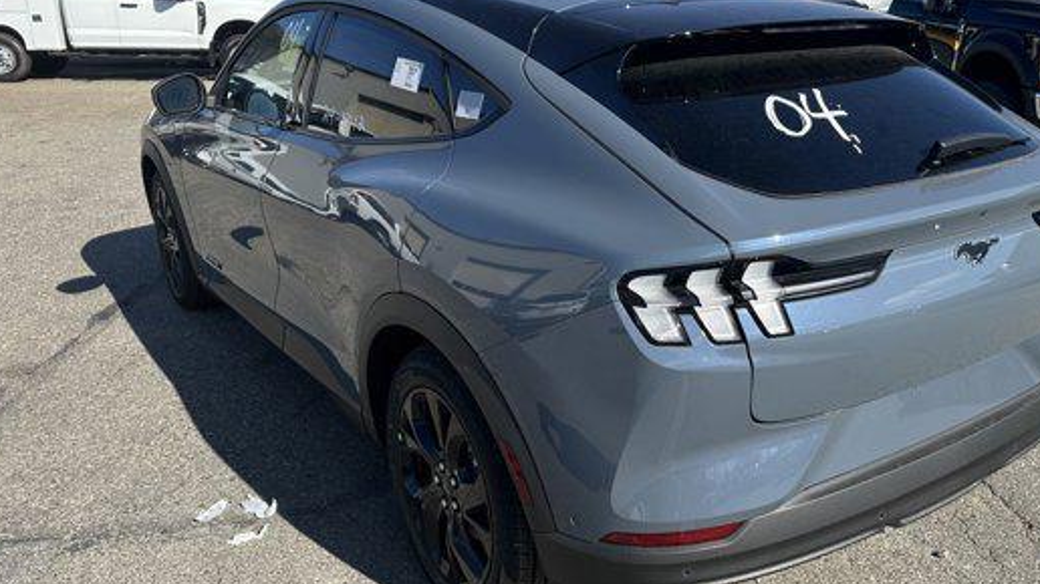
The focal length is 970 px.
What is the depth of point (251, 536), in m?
3.168
